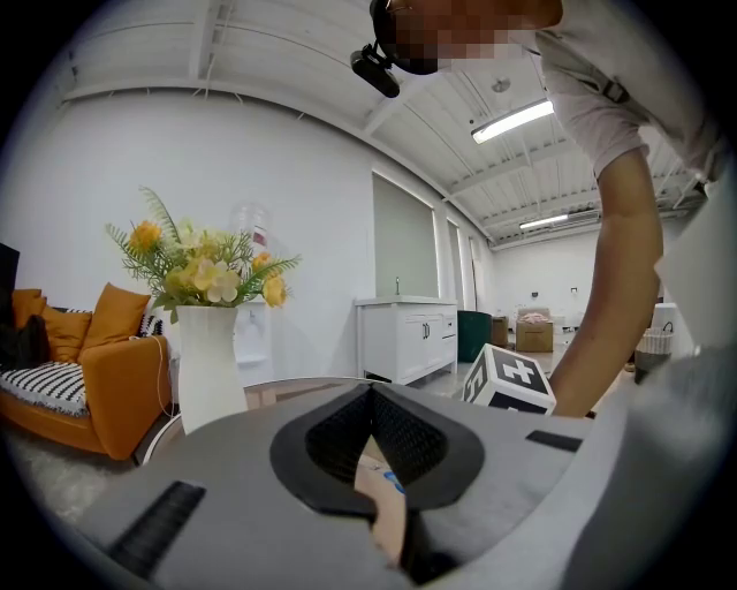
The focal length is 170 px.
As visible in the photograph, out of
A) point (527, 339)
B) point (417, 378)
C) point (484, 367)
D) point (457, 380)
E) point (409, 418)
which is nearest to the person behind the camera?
point (409, 418)

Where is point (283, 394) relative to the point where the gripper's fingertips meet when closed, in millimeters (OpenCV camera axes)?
(-263, 249, 339)

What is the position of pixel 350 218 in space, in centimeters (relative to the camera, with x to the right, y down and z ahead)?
(-18.2, -75.6, 164.4)

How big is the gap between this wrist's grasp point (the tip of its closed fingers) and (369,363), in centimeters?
139.1

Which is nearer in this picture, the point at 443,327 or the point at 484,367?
the point at 484,367

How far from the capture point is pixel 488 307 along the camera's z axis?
3861mm

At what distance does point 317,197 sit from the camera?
4.695 ft

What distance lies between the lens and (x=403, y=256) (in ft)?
7.140

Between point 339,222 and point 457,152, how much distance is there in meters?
2.175

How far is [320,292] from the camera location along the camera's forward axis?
1382mm

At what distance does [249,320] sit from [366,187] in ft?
5.991

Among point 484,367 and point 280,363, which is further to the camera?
point 280,363

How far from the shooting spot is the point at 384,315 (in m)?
1.297

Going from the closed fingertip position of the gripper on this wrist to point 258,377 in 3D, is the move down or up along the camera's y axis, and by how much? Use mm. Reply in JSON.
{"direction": "down", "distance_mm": 385}

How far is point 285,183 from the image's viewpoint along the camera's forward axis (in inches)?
49.09

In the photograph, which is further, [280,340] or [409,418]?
[280,340]

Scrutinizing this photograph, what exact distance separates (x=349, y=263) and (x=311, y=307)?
544mm

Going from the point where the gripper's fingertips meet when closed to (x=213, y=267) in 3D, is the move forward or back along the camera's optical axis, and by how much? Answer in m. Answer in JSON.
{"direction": "forward", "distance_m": 0.036}

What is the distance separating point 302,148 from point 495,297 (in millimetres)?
5411

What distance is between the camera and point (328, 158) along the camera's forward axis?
1.535 meters

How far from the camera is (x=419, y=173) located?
7.462 ft

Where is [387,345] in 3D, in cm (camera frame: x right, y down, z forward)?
(13.7, 37.8, 125.2)

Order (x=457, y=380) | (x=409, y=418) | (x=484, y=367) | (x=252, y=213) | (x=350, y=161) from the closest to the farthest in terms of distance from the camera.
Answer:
(x=409, y=418)
(x=484, y=367)
(x=252, y=213)
(x=457, y=380)
(x=350, y=161)

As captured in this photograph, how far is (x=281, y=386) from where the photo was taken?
498 millimetres

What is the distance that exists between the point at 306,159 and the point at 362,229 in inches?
35.38

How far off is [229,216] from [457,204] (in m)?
3.600

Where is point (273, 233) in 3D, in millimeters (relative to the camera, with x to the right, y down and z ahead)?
(-723, -462, 1183)
